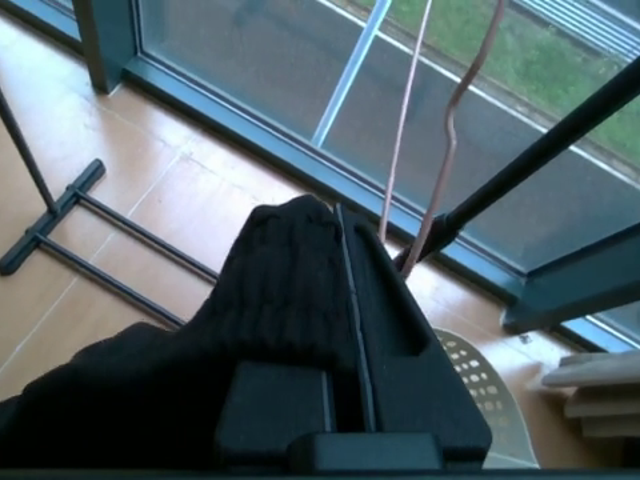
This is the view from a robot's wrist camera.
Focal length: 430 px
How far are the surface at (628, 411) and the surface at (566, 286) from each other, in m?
0.336 m
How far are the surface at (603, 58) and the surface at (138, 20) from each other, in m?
1.168 m
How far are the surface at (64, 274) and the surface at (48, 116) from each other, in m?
0.501 m
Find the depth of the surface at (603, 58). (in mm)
816 mm
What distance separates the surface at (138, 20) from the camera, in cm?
122.0 cm
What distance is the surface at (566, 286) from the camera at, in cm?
121.7 cm
